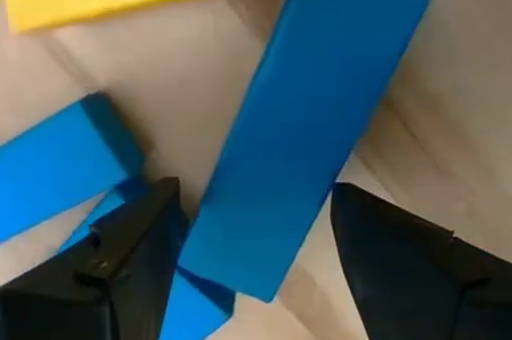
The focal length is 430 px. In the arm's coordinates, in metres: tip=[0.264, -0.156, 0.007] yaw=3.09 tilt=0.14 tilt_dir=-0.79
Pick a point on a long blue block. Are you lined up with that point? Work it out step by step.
Long blue block: pixel (307, 110)
Going straight down, the gripper lands at: (264, 202)
Gap right in the image ~ 0.010 m
Gap up in the image ~ 0.025 m
Image right, in the arm's axes = (cos(yaw), sin(yaw)) = (cos(3.09), sin(3.09)) = (-0.999, 0.052)
Image up, in the arm's axes = (-sin(yaw), cos(yaw)) = (-0.052, -0.999)
Move = gap right * image right + gap up * image up = 0.010 * (-0.999, 0.052) + 0.025 * (-0.052, -0.999) = (-0.011, -0.024) m
Goal = tip + move = (0.264, -0.156) + (-0.011, -0.024) = (0.253, -0.180) m
Length of the move = sqrt((-0.011)**2 + (-0.024)**2) = 0.026 m
Lined up (within 0.02 m)? 0.026 >= 0.02, so no
